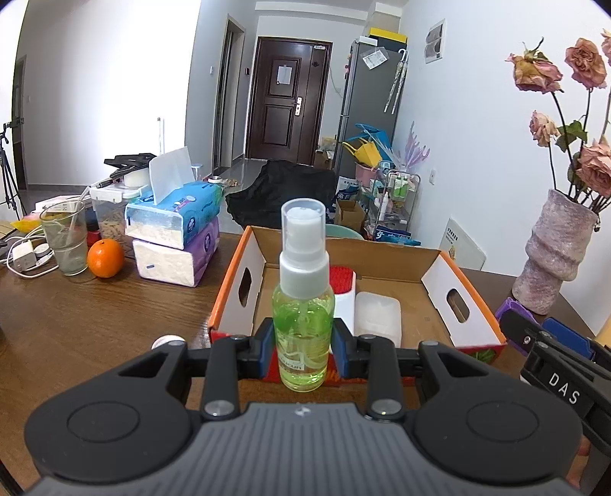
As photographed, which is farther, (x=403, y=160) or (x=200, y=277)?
(x=403, y=160)

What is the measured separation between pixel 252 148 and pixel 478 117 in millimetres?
3916

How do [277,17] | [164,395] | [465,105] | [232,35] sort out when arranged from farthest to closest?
[277,17]
[232,35]
[465,105]
[164,395]

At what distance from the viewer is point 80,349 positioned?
0.823 ft

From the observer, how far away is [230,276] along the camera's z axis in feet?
1.03

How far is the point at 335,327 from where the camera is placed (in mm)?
131

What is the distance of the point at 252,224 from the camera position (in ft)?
4.87

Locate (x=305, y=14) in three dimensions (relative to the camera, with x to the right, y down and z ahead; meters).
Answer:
(0.018, -3.690, 3.233)

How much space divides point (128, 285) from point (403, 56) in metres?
3.02

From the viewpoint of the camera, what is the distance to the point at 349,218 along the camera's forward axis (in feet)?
7.23

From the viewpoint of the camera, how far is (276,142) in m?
4.38

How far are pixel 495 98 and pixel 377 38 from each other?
6.645 ft

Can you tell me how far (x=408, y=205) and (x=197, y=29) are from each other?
2.39m

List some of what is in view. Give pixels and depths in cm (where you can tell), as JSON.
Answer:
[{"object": "white lidded case", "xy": [377, 319], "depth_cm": 32.3}, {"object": "wooden table", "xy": [95, 316], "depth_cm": 30.3}, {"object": "orange cardboard box", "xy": [472, 301], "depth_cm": 34.7}, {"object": "glass", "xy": [64, 240]}, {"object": "white cap", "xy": [168, 340]}, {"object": "green spray bottle", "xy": [303, 305], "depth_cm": 12.0}]

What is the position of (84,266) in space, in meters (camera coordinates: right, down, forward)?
(-0.370, 0.019, 0.376)

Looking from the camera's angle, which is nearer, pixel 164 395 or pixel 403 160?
pixel 164 395

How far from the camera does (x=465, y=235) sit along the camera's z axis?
1214 millimetres

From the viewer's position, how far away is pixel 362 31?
3.33 meters
